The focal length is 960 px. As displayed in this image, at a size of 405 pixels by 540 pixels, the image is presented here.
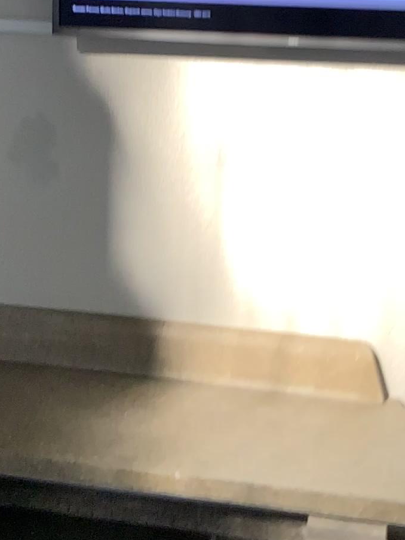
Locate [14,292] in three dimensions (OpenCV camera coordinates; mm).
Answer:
(-540, 65, 2764)

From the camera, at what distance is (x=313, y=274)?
2615 mm

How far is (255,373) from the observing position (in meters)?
2.66

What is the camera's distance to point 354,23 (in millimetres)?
2311

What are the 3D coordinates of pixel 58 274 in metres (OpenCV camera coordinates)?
(-0.41, 0.01, 2.73)

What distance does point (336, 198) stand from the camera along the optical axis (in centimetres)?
255

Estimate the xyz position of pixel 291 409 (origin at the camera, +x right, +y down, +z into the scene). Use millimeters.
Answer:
(227, 352, 2533)

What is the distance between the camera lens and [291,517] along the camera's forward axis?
7.48 feet

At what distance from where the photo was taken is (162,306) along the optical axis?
8.90 ft

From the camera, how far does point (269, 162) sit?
2.55 meters

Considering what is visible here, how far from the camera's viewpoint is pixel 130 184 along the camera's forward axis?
2618 mm

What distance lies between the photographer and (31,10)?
2504 mm
